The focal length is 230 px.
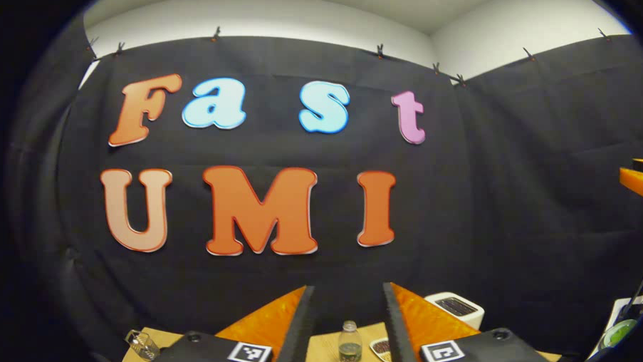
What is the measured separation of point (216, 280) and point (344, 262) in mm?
360

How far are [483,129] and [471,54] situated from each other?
1.22 m

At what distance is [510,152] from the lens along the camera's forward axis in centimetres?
62.0

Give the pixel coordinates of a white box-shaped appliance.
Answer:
[457,310]

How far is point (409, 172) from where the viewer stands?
0.69 meters

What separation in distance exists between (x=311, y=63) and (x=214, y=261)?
734mm

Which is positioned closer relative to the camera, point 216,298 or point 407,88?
point 216,298

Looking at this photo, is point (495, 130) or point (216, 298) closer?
point (216, 298)

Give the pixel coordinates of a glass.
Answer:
(142, 344)

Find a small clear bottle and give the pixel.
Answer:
(350, 345)

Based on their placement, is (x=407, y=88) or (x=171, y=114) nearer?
(x=171, y=114)

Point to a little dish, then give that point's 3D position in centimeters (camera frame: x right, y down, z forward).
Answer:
(379,350), at (15.4, 56.7, 46.9)

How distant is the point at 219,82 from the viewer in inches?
22.16

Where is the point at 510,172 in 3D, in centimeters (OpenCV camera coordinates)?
(69.5, -3.8, 62.1)

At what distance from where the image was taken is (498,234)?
635 mm

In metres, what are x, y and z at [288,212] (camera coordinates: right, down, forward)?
(-0.086, 0.091, 0.566)

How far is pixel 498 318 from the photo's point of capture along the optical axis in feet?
1.74

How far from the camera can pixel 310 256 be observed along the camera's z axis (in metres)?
0.57

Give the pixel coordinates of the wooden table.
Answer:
(317, 360)

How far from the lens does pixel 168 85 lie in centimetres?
51.2

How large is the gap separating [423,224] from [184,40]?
113.4cm

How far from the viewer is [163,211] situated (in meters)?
0.48
